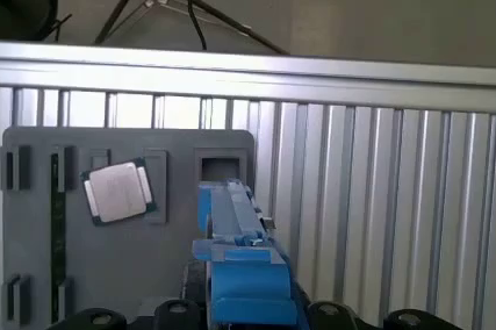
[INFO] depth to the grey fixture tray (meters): 0.372
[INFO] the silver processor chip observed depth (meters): 0.364
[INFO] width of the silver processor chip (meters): 0.050
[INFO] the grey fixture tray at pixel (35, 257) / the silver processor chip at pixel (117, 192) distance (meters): 0.088
